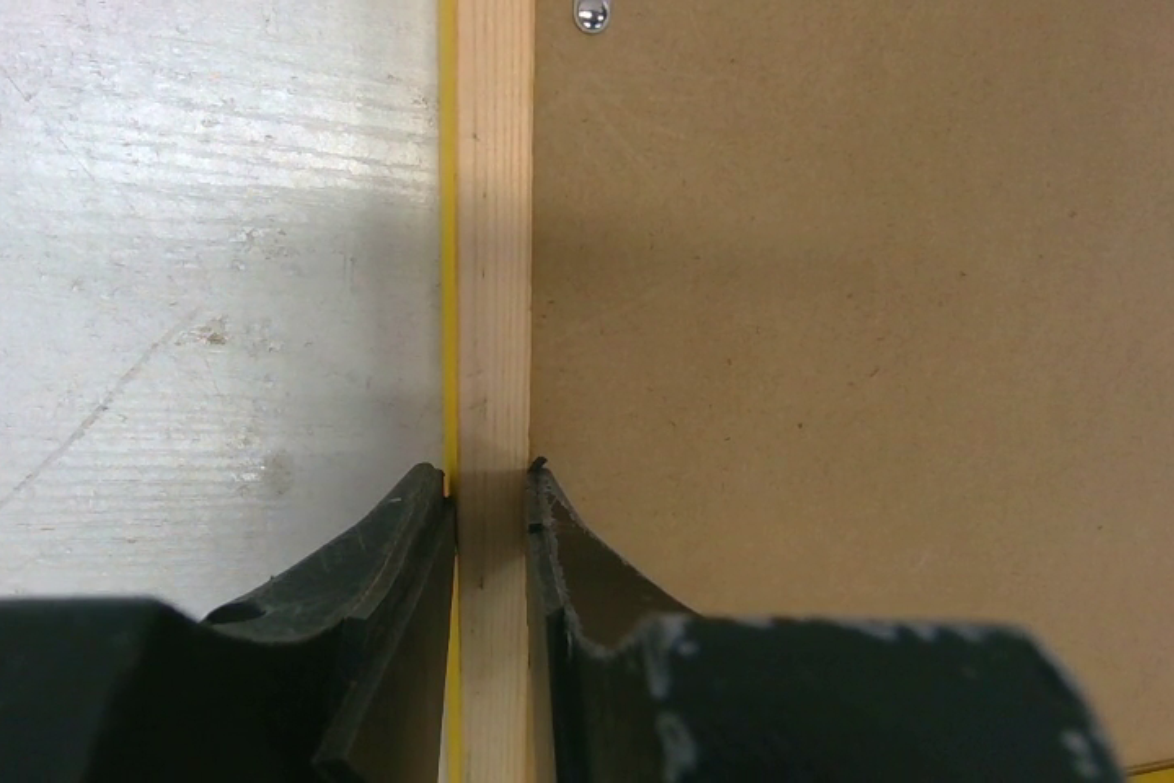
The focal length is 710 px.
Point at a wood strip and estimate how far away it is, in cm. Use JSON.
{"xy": [481, 692], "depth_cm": 15.6}
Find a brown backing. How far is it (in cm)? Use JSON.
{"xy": [871, 191], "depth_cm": 16.0}
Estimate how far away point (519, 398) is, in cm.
14.3
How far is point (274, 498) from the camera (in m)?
0.153
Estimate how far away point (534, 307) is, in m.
0.148
